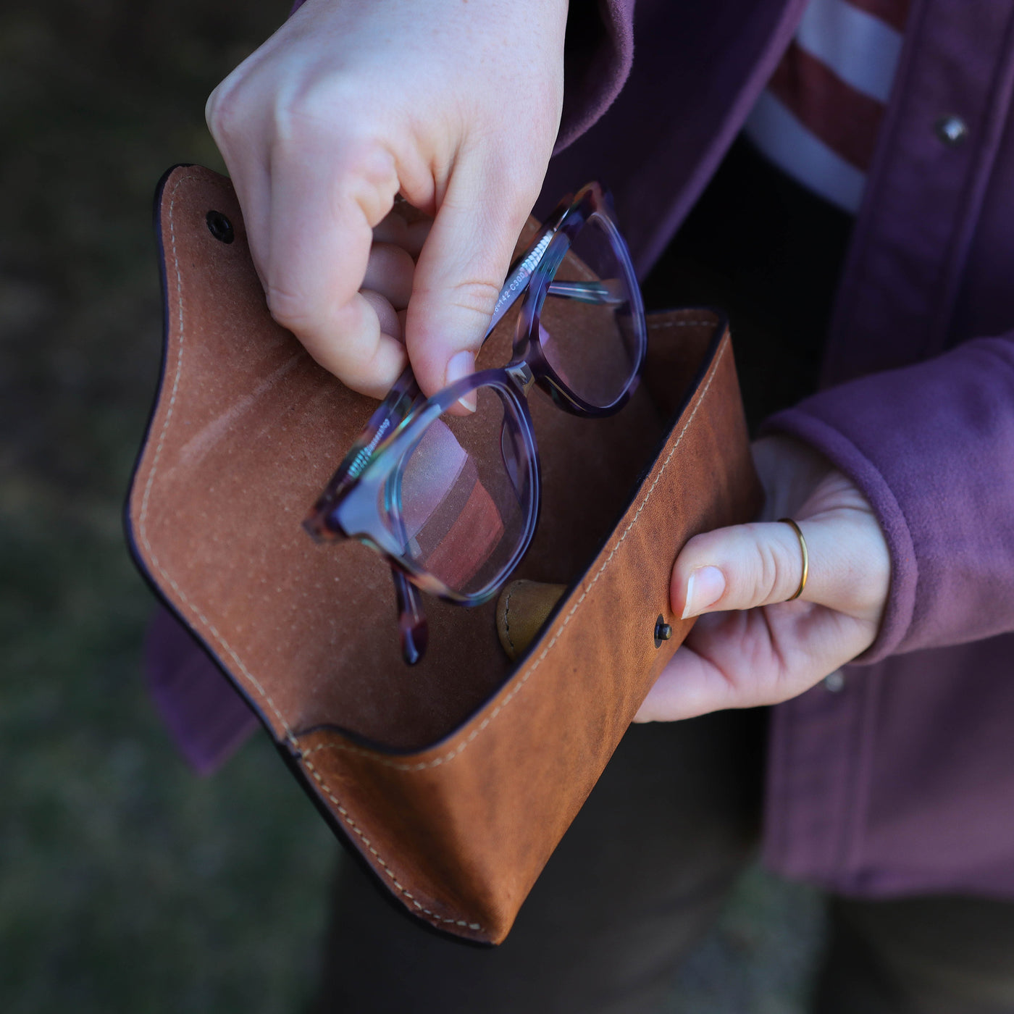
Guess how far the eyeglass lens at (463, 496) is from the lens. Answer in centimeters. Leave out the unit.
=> 34.8
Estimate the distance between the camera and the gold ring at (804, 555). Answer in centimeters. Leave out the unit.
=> 35.7
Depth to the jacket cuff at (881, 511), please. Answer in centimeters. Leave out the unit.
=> 35.5
